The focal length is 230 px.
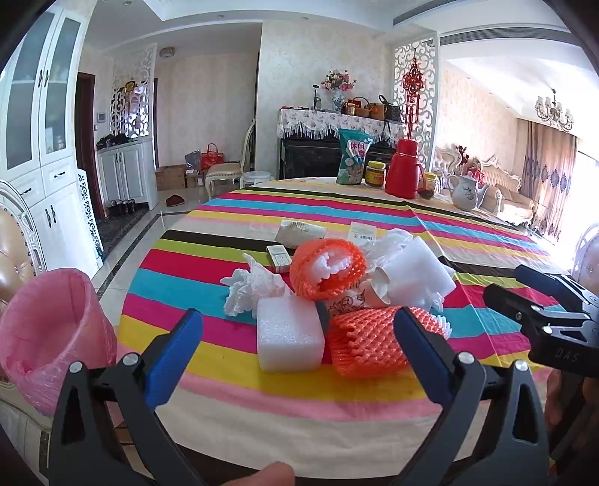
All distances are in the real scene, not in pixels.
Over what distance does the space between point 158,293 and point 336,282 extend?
263 mm

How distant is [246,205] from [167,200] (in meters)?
2.878

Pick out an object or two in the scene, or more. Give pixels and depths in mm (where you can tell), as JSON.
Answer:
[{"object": "striped worktop", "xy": [232, 378], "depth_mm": 198}, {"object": "pink bin", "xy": [49, 337]}]

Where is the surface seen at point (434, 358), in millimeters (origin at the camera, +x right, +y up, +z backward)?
(52, -43, -69)

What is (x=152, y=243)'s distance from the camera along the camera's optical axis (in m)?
1.918

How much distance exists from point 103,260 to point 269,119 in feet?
7.790

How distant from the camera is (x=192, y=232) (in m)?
0.480

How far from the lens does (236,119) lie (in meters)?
3.471

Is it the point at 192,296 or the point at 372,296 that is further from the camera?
the point at 192,296

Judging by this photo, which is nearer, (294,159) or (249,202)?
(249,202)

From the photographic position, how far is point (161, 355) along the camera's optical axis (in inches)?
2.75

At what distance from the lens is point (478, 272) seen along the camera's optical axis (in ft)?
1.282

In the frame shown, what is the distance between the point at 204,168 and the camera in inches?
140.23

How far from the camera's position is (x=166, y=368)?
0.226ft

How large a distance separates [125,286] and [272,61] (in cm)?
280.1

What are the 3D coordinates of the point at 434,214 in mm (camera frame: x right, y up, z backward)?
(466, 108, -691)

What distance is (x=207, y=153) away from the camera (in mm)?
3563

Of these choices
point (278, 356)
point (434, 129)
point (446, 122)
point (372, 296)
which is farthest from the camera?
point (446, 122)
